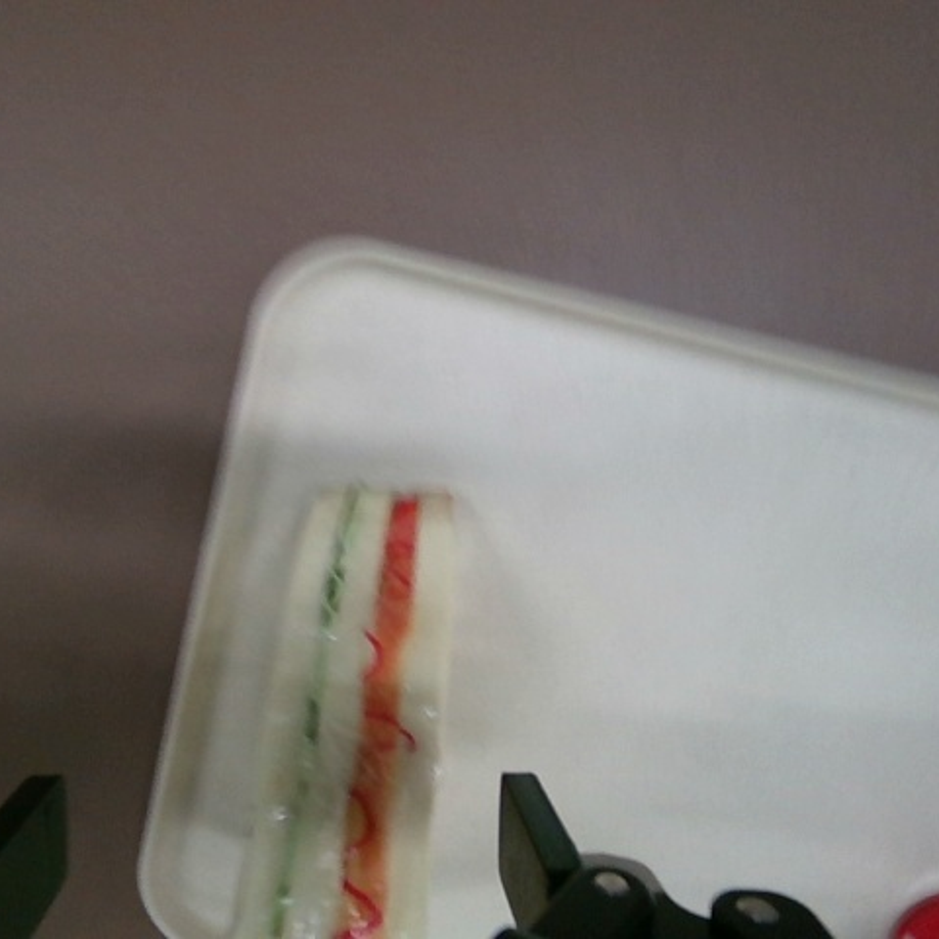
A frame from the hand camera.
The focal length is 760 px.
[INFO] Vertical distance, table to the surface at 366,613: 36 mm
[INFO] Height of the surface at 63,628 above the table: 0 mm
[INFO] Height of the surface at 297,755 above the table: 63 mm
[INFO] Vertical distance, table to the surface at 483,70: 0 mm
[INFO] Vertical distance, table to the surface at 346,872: 83 mm
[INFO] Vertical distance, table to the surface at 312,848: 80 mm
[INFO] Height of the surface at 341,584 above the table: 27 mm
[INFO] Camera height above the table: 261 mm
